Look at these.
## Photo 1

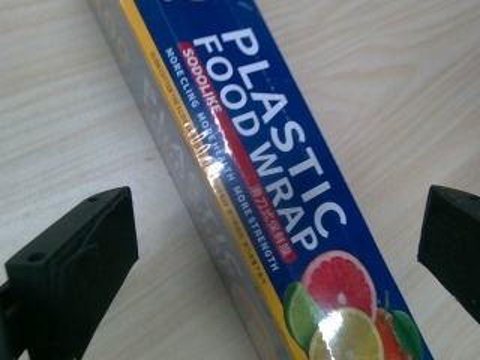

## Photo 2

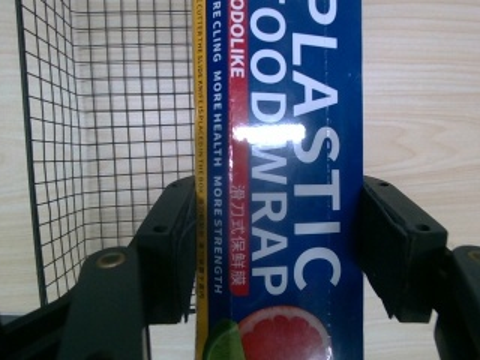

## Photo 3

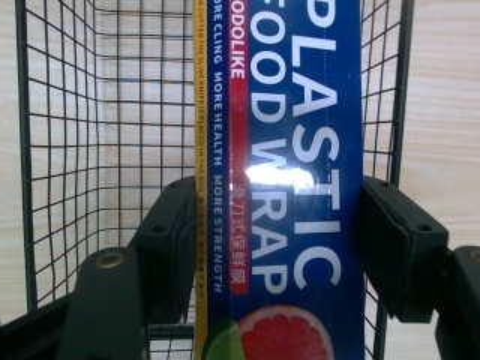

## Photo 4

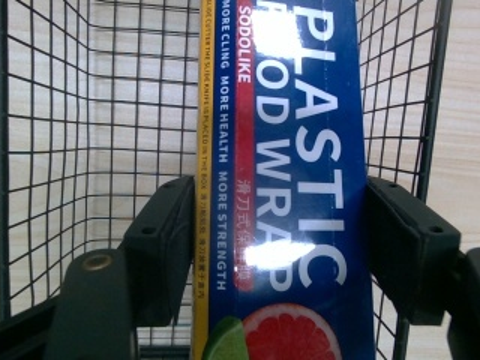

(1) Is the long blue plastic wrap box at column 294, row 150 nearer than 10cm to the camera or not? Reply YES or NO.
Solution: YES
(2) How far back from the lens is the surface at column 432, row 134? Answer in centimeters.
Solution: 11.5cm
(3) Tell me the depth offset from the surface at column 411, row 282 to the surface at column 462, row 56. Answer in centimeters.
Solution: 12.5cm
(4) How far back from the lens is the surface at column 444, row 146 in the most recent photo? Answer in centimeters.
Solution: 20.1cm
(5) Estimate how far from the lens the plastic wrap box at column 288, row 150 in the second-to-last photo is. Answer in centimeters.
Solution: 8.5cm
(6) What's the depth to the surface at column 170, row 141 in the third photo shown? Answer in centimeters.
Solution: 20.1cm
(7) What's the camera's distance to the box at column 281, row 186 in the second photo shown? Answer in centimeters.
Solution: 8.3cm
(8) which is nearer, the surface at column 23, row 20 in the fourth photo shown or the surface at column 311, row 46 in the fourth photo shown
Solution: the surface at column 311, row 46 in the fourth photo shown
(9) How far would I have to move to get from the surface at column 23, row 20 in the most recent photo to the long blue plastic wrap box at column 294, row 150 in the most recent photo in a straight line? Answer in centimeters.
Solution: 16.9cm
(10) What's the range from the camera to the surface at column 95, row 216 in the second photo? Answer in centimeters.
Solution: 27.0cm
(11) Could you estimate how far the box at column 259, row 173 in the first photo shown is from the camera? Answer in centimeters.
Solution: 11.4cm
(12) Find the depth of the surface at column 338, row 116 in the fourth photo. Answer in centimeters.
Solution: 9.0cm
